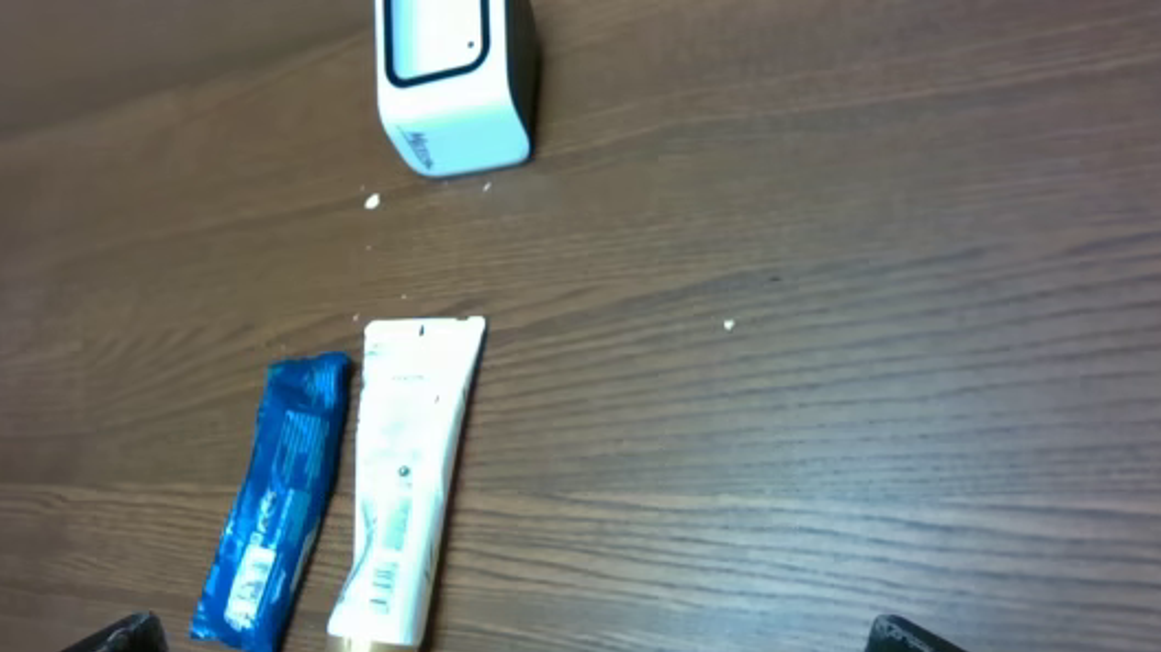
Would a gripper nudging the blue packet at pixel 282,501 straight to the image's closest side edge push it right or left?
Left
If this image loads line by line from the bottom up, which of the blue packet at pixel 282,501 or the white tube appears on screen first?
The blue packet
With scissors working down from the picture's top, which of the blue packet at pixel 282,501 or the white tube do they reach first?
The white tube
